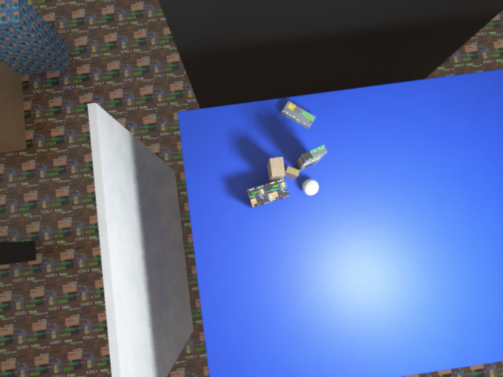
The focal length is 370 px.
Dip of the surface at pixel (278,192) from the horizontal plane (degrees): 0
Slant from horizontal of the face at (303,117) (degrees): 1
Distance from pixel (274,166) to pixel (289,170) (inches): 2
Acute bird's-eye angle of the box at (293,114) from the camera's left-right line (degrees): 31
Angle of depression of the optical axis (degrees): 83
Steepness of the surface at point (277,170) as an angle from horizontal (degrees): 0
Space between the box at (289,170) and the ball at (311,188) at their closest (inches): 1
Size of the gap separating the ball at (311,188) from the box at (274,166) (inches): 2
